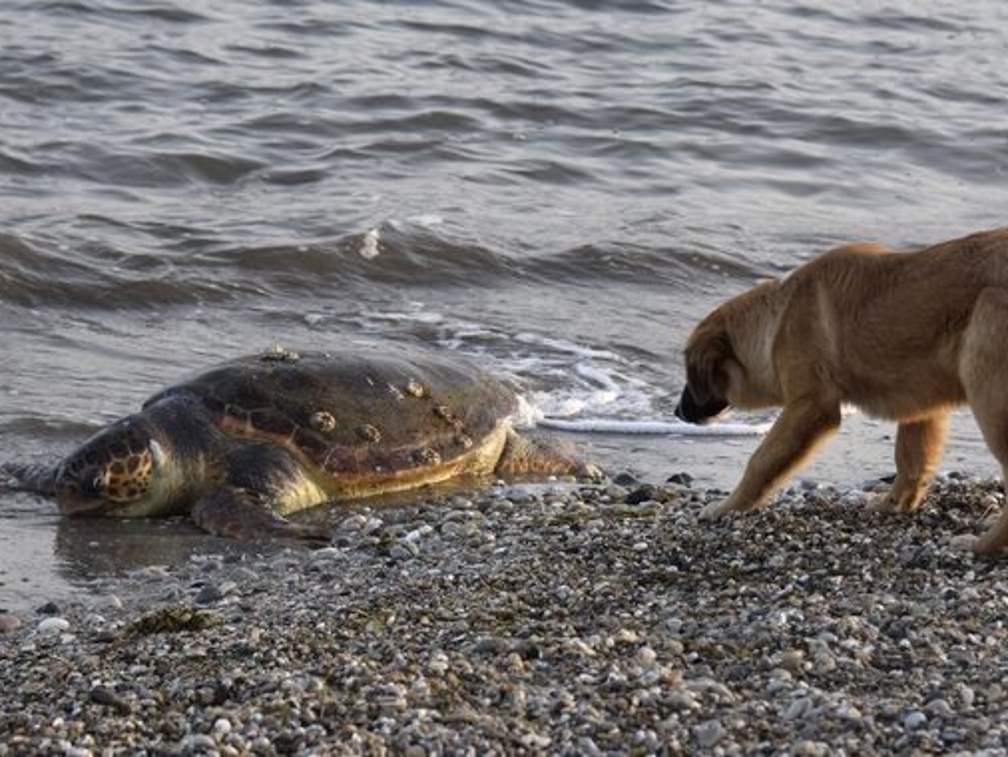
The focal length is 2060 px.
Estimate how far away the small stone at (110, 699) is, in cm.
579.7
